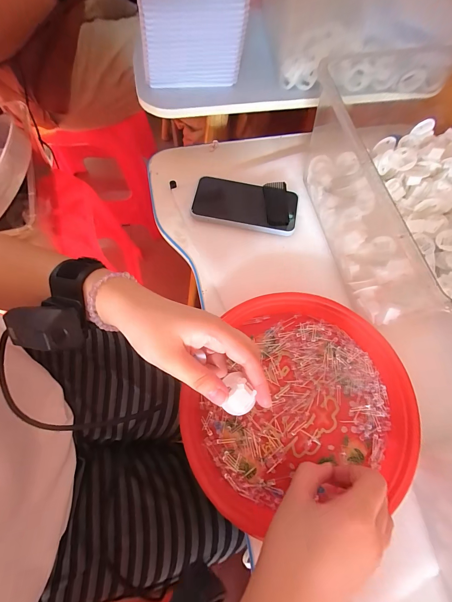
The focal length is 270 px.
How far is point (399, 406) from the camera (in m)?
0.280
